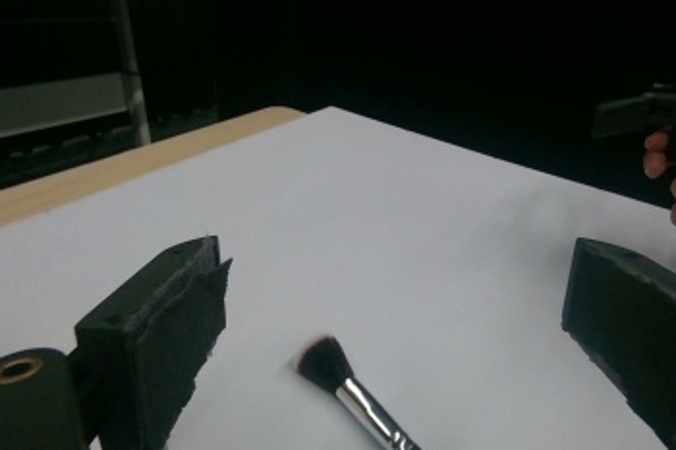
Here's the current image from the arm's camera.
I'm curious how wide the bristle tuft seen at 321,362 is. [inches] 1.1 in.
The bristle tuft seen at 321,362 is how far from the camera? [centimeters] 23.0 cm.
